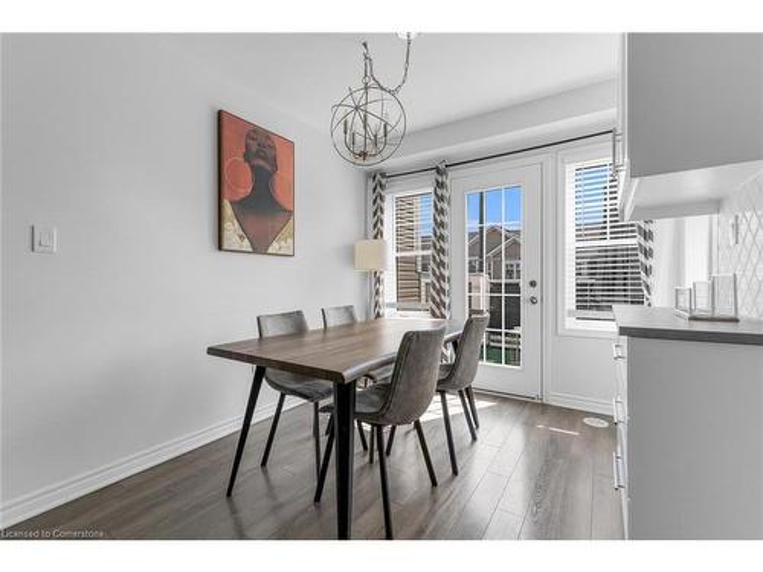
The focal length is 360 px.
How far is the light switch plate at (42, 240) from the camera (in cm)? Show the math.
Endpoints: (44, 225), (44, 253)
Actual size ≈ 13.1 cm
Size in the image = 253 - 225 = 28 px
Depth = focal length × actual size / size in the image = 360 × 13.1 / 28 = 168.4 cm
